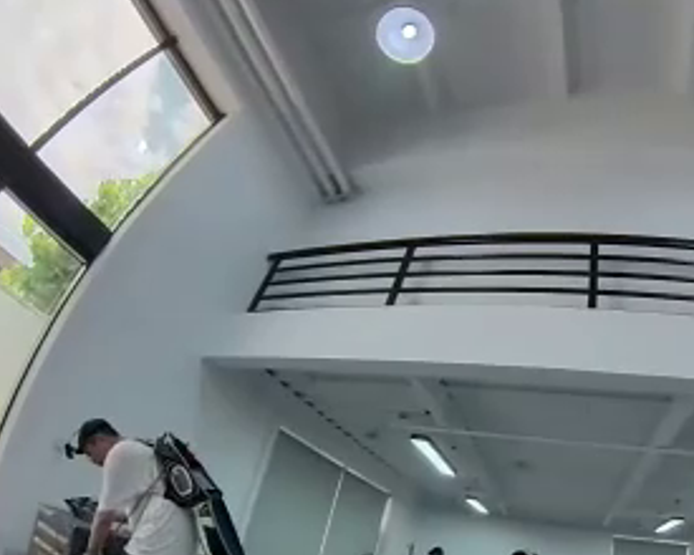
**Which one is deeper in the image, the point at (203, 248) or the point at (458, 263)?**
the point at (203, 248)

**Does the point at (556, 336) or the point at (329, 377) sit farther from the camera?**
the point at (329, 377)

**What's the depth to the point at (311, 286)?**
373 cm

